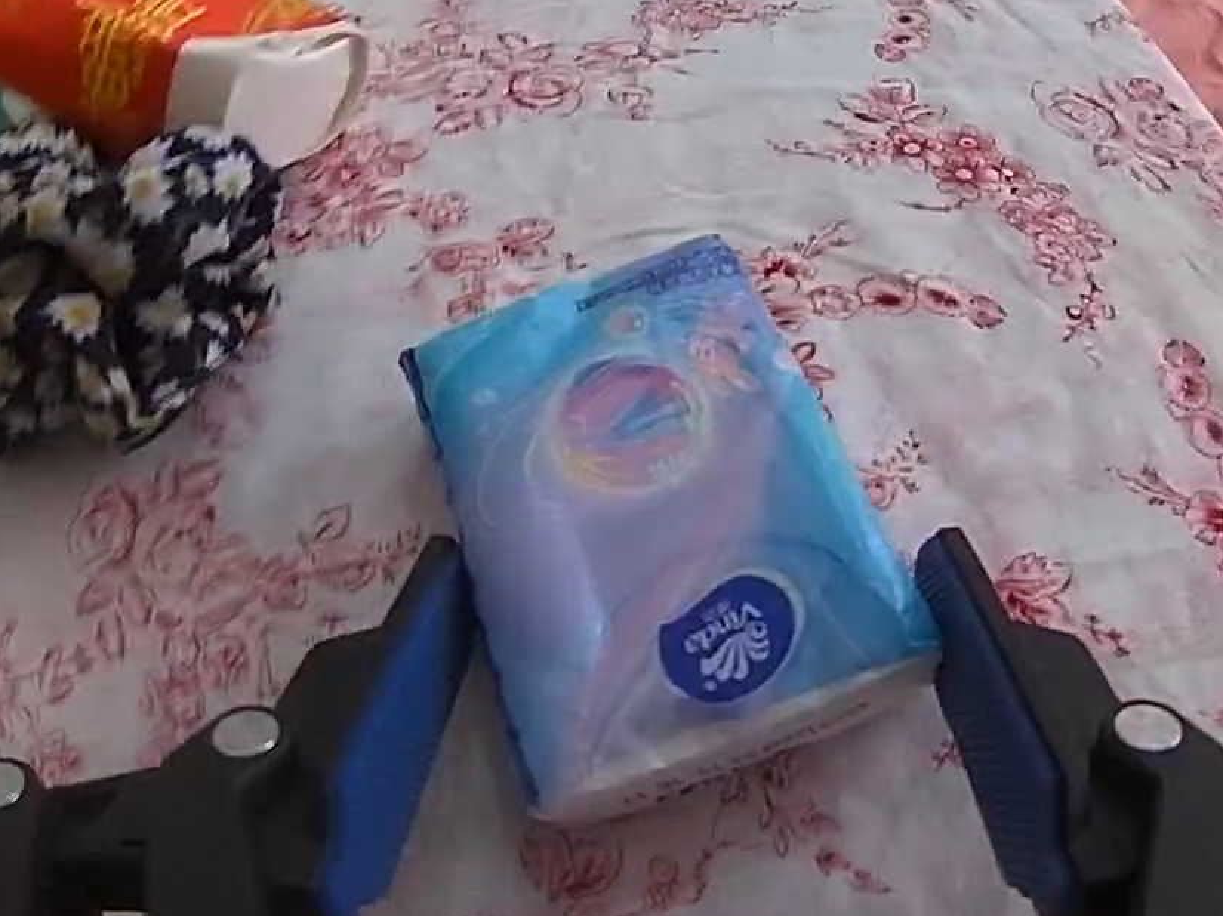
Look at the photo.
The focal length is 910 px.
For the log: distance between the dark daisy-print cloth near (92, 287) and the blue tissue pack near (692, 595)? (Unit: centimeters) Answer: 10.5 centimetres
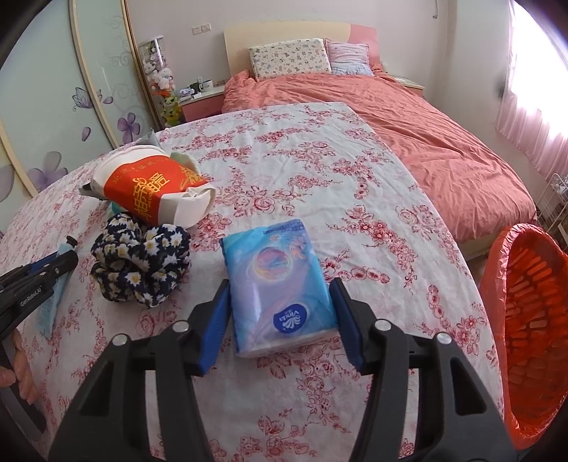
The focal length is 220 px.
For the log: distance between the daisy scrunchie near (141, 263) and the blue tissue pack near (280, 300)? (Unit: centimeters) Answer: 7.9 centimetres
